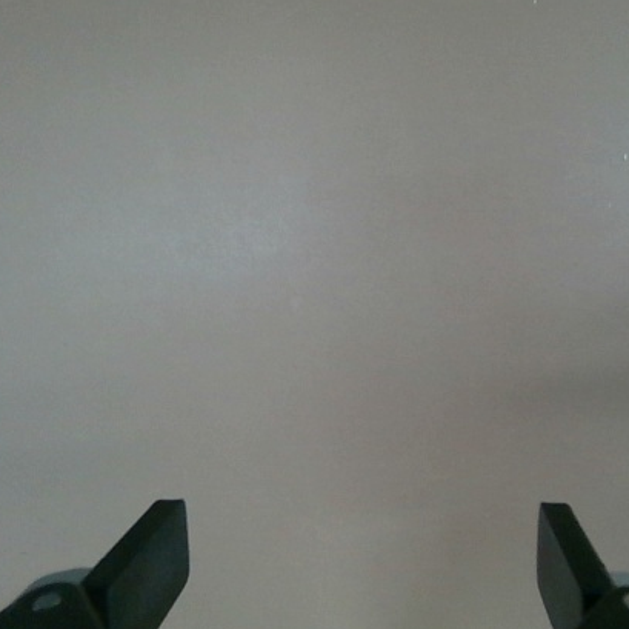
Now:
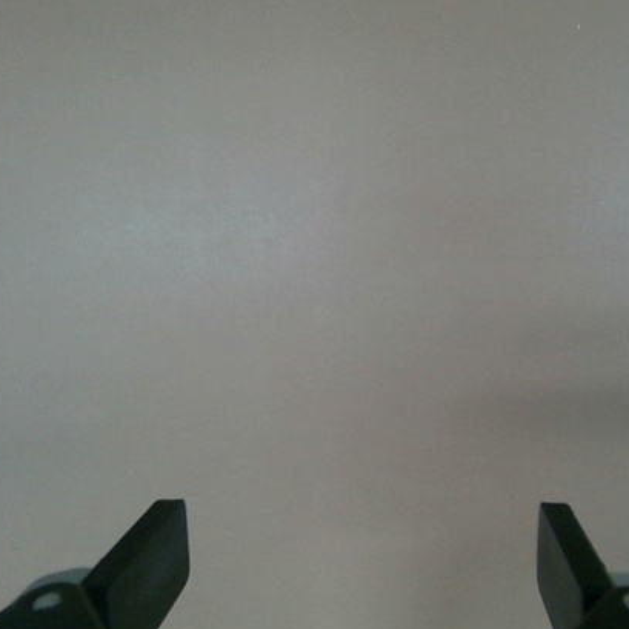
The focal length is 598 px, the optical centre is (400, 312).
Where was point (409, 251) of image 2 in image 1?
[382, 238]
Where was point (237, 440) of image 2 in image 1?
[227, 436]
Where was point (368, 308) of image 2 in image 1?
[345, 297]
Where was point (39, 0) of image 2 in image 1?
[1, 17]
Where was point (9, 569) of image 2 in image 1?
[17, 575]
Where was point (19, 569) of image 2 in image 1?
[26, 574]
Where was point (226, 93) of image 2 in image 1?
[190, 94]
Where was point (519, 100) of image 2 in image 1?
[480, 80]
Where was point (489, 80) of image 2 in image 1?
[449, 62]
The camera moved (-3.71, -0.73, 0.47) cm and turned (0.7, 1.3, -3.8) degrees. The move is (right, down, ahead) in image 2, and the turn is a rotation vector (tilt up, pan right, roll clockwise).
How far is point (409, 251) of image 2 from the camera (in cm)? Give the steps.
In image 1: (382, 238)
Lens distortion: small
Corrected for the turn = (382, 238) rotated by (-0.7, -1.3, 3.8) degrees = (373, 244)
Parallax in x = 373 - 409 = -36 px
Pixels from centre = 373 - 400 = -27 px
Depth = (focal length × move right - pixels from centre × move ahead) / parallax = (598 × (-3.71) - (-27) × 0.47) / (-36) = (-2218.58 - (-12.69)) / (-36) = -2205.89 / (-36) = 61.3 cm
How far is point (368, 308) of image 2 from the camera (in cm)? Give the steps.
In image 1: (345, 297)
Lens distortion: small
Corrected for the turn = (345, 297) rotated by (-0.7, -1.3, 3.8) degrees = (332, 300)
Parallax in x = 332 - 368 = -36 px
Pixels from centre = 332 - 400 = -68 px
Depth = (focal length × move right - pixels from centre × move ahead) / parallax = (598 × (-3.71) - (-68) × 0.47) / (-36) = (-2218.58 - (-31.96)) / (-36) = -2186.62 / (-36) = 60.7 cm
